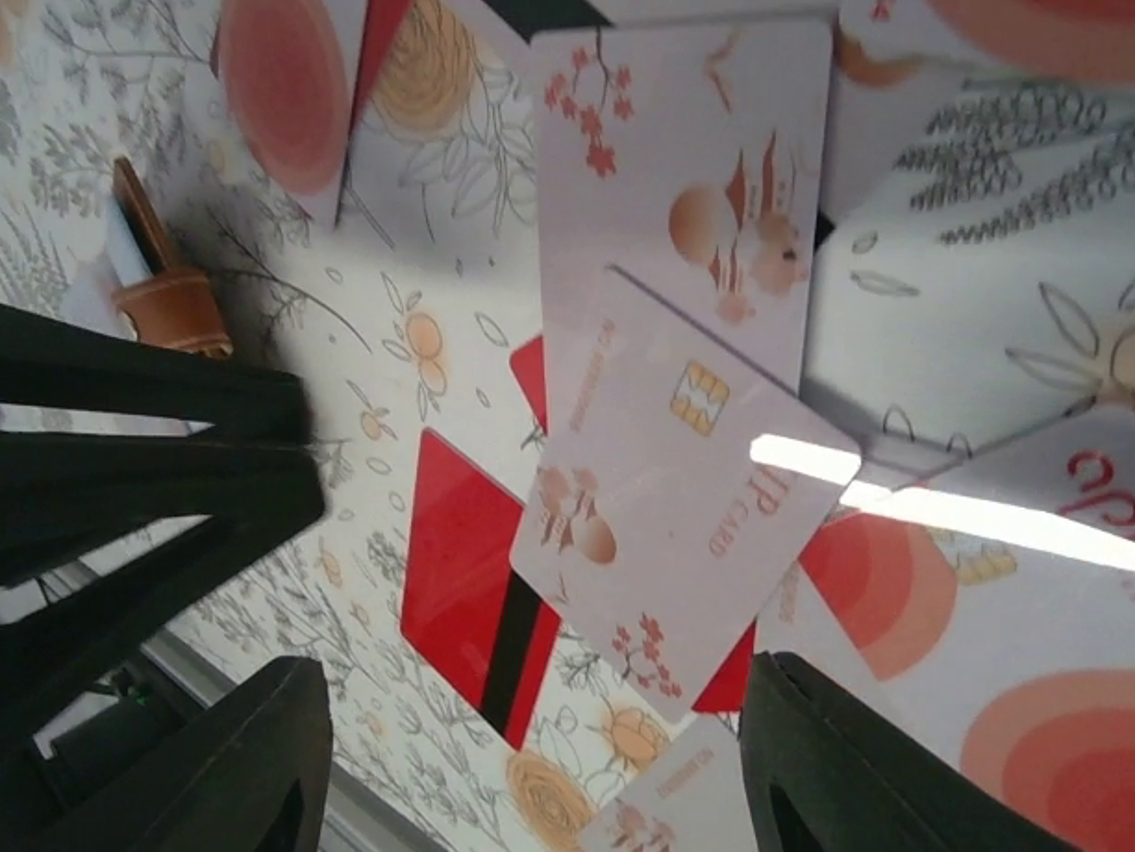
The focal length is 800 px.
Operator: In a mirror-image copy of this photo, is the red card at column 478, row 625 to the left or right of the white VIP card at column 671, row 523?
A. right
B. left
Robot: A
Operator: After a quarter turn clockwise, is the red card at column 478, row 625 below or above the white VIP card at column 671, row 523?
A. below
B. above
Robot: B
